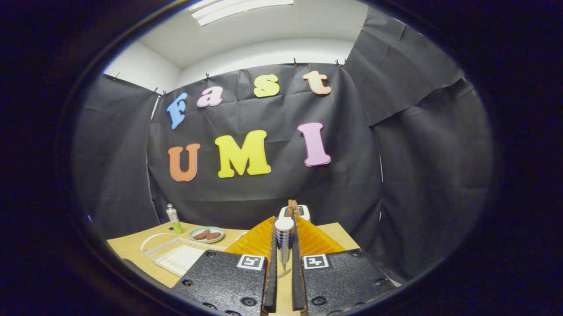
Give me the range from the camera to pixel [236, 248].

Approx. 0.08 metres

Give me the range from the camera to the booth located at [395, 175].

Approx. 0.62 metres

Give me the range from the camera to the small bottle located at [174, 218].

Approx. 0.52 metres

